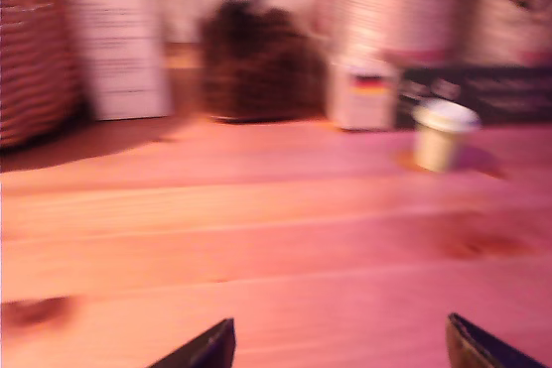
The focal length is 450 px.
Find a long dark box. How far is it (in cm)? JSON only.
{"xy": [503, 93], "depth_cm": 37.5}
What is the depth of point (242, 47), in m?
0.349
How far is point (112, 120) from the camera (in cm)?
37.7
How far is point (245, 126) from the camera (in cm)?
38.0
